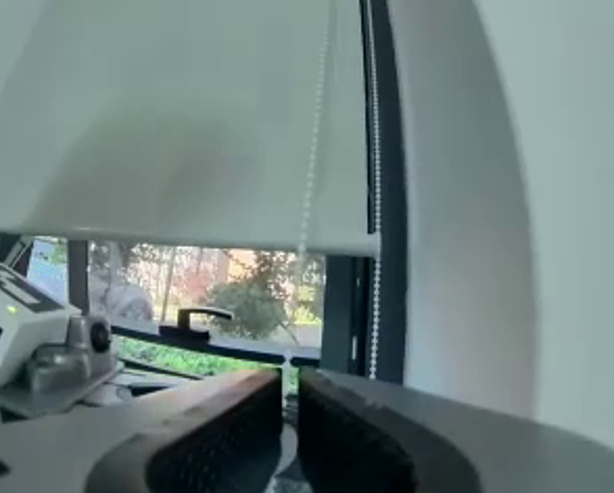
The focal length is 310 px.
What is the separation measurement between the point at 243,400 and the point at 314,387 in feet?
0.08

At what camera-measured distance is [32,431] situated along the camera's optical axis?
0.05 m

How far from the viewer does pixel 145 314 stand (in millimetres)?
634

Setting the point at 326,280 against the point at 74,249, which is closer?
the point at 326,280

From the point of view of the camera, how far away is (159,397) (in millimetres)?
80

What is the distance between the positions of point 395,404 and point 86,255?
79.5 cm

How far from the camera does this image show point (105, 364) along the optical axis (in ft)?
0.51

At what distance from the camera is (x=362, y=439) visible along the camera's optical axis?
7.4 cm

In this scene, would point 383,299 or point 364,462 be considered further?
point 383,299

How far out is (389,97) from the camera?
0.33 meters

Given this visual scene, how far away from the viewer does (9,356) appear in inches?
3.81

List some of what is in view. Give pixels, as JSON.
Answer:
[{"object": "bead chain", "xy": [308, 209]}]

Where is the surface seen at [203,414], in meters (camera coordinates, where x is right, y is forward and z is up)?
(-0.026, 0.074, -0.043)

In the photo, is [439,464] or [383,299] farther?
[383,299]

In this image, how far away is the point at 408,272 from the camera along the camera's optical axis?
0.949 ft

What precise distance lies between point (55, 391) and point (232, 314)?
505 millimetres

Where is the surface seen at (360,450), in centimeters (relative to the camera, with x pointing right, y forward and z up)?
(1.4, 7.4, -5.2)
